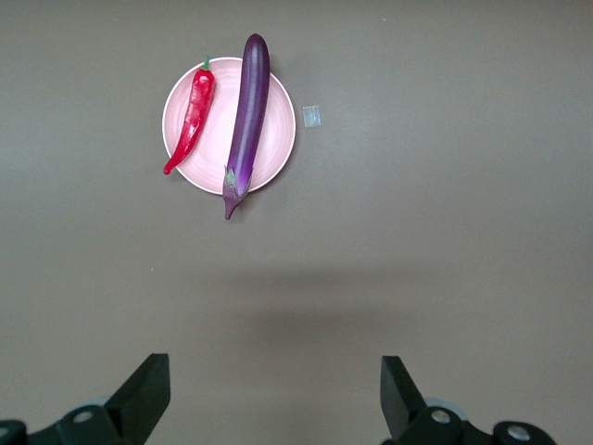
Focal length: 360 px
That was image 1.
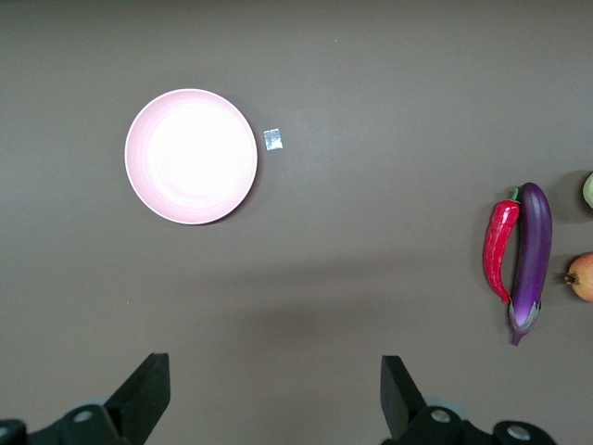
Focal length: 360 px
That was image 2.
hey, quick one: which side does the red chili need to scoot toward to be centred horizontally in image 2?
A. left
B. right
A
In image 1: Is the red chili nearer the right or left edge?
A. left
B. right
A
